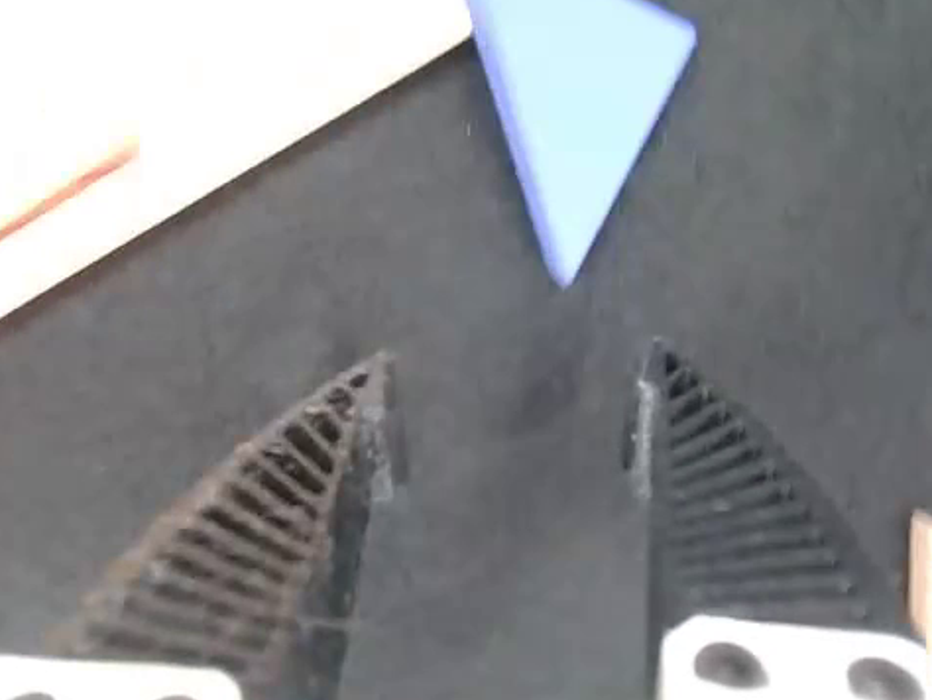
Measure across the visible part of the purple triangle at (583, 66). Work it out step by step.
Real size: about 3.6 cm
Opposite edges: (491, 96), (694, 32)
Apparent size = sqrt((694 - 491)^2 + (96 - 32)^2) = 213 px
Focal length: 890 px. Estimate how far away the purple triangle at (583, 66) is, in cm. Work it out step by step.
Depth = focal length * real size / apparent size = 890 * 3.6 / 213 = 15.0 cm
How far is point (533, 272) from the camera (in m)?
0.170
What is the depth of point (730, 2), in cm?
15.6
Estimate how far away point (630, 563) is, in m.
0.198
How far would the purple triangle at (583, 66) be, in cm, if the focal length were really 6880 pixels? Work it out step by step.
Depth = focal length * real size / apparent size = 6880 * 3.6 / 213 = 116.3 cm
